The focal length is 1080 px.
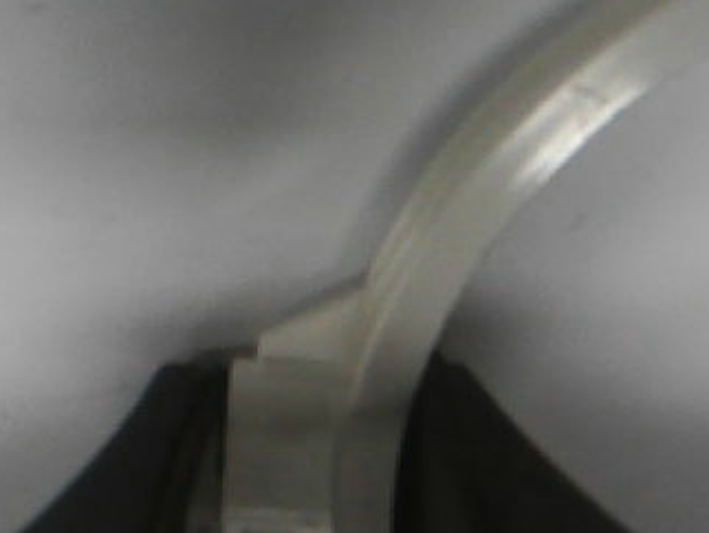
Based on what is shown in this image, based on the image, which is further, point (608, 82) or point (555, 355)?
point (555, 355)

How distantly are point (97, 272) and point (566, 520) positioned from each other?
0.206 ft

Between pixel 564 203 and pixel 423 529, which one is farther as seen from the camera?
pixel 564 203

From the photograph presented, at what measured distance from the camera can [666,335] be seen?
0.139 meters

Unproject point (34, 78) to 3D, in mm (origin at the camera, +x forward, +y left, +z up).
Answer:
(120, 36, 21)

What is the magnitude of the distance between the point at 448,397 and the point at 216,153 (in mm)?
39

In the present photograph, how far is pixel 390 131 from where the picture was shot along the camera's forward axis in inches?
5.01

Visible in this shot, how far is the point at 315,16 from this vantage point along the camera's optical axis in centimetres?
12.3

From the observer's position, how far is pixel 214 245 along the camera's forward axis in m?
0.127

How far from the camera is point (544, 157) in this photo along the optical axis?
11.2 centimetres

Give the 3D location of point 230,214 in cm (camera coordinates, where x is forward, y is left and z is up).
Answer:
(12.6, 1.5, 0.6)

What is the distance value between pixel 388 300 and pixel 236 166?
26 millimetres

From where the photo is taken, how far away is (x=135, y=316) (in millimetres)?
127

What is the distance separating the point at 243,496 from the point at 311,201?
0.113ft

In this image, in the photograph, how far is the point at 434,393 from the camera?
0.369 ft

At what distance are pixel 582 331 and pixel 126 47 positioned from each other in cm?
6.6

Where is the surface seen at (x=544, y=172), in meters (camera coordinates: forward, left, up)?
(0.112, -0.020, 0.010)

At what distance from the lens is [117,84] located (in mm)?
122

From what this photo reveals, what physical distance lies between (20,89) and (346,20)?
3.8 centimetres

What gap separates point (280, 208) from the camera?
0.417ft

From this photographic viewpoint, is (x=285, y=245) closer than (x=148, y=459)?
No
